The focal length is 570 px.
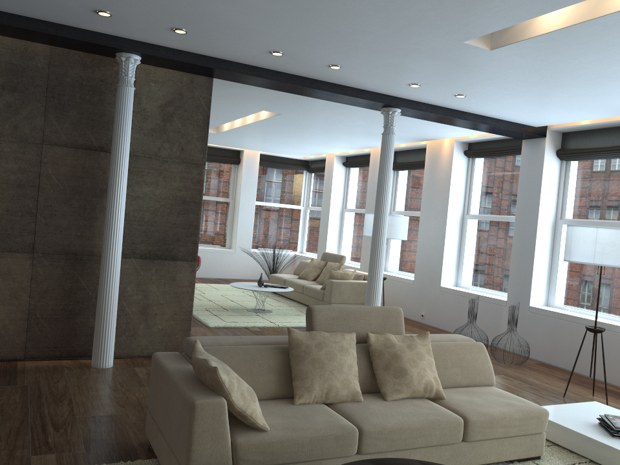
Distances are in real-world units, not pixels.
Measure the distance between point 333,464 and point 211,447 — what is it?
29.3 inches

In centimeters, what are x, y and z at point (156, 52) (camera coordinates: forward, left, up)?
(521, 140, 164)

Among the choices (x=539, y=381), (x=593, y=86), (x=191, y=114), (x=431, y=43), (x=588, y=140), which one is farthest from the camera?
(x=588, y=140)

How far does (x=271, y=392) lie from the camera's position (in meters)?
3.60

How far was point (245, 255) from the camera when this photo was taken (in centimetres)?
1341

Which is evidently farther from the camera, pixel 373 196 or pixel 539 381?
pixel 373 196

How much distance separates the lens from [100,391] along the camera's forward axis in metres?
4.63

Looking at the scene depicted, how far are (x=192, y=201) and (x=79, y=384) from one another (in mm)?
2064

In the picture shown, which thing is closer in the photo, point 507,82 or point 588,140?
point 507,82

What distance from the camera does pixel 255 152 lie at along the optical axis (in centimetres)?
1336

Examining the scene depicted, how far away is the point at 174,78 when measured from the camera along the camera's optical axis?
5726 millimetres

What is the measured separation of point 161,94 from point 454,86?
292cm

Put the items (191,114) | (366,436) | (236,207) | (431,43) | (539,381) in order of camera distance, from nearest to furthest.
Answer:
(366,436)
(431,43)
(191,114)
(539,381)
(236,207)

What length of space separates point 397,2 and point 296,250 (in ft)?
35.5

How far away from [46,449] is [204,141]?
335 centimetres

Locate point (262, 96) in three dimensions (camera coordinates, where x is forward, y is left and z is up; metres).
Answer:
(7.03, 0.58, 1.67)

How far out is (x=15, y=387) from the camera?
4.55 meters

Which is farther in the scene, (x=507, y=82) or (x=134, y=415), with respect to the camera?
(x=507, y=82)

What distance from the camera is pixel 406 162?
10.6 meters

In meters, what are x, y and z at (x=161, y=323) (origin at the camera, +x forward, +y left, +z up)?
(5.81, 1.51, -0.93)

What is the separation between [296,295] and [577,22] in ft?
24.2

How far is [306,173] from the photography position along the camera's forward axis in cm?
1437

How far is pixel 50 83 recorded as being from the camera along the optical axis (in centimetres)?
522
